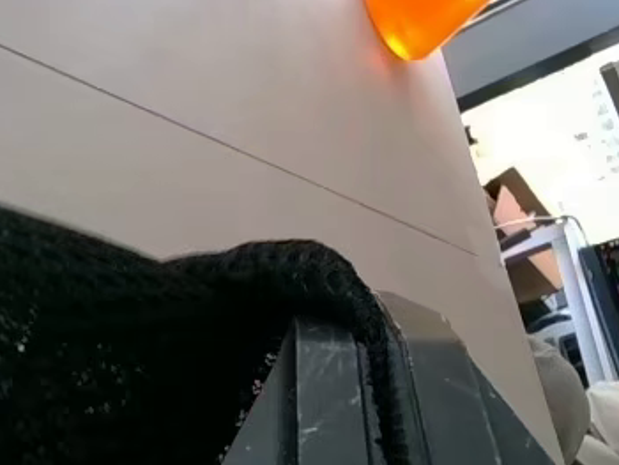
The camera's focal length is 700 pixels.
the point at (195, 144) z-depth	30.1 cm
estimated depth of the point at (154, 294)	8.4 cm
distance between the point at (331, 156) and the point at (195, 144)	13.6 cm
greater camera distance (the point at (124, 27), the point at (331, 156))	the point at (331, 156)
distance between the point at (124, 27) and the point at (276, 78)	12.5 cm
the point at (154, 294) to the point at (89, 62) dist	19.8 cm
